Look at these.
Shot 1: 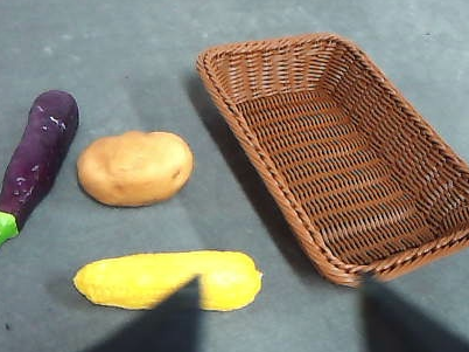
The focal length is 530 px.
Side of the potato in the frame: left.
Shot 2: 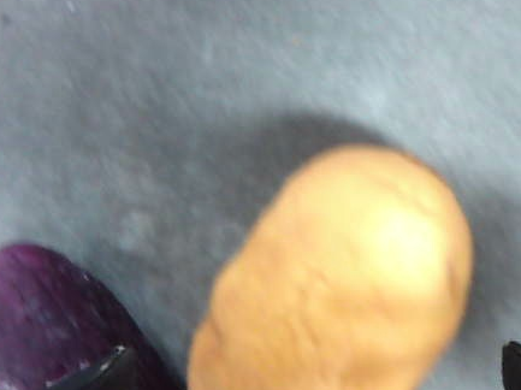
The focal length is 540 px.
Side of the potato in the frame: right.
